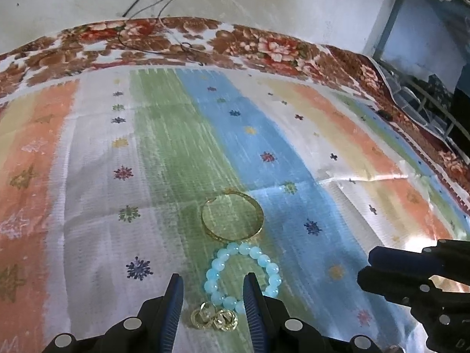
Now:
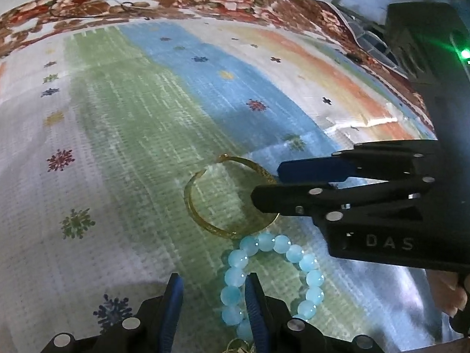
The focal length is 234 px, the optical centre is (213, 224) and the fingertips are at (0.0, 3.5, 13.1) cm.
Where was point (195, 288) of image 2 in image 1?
[192, 266]
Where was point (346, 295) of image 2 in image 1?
[299, 299]
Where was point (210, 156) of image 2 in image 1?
[222, 190]
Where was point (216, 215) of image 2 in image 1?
[216, 227]
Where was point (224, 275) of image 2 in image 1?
[212, 262]
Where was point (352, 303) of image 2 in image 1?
[302, 306]
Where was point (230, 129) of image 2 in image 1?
[241, 173]
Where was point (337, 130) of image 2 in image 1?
[332, 182]
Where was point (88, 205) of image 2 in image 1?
[138, 205]
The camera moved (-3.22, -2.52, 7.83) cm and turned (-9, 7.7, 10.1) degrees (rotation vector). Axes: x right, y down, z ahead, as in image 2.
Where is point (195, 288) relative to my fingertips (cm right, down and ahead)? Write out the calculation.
Match in image 1: (192, 266)
Lens distortion: small
Without the rotation = (192, 266) rotated by (9, -7.7, -10.1) degrees = (165, 235)
Parallax in y = 235 - 288 = -53 px
Pixels from centre = 235 - 224 = 11 px
Depth = (focal length * move down - pixels from centre * move ahead) / parallax = (234 * (-2.52) - 11 * 7.83) / (-53) = (-589.68 - 86.13) / (-53) = -675.81 / (-53) = 12.8 cm
Right of the camera = (x - centre x) * depth / focal length = (195 - 213) * 12.8 / 234 = -1.0 cm
Down from the camera = (y - centre y) * depth / focal length = (288 - 224) * 12.8 / 234 = 3.5 cm
From the fingertips = (right, down, depth) - fingertips = (-1.0, 3.5, 12.8) - (0.0, 3.5, 13.1) = (-1.0, 0.0, -0.3) cm
Is that point where the fingertips would close? yes
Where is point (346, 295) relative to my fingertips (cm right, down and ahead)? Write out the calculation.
Match in image 1: (299, 299)
Lens distortion: too large to triangulate
Estimated depth ~ 13.8 cm
Right of the camera ~ 9.3 cm
Down from the camera ~ 5.0 cm
From the fingertips = (right, down, depth) - fingertips = (9.3, 5.0, 13.8) - (0.0, 3.5, 13.1) = (9.3, 1.5, 0.7) cm
Is that point where the fingertips would close? no
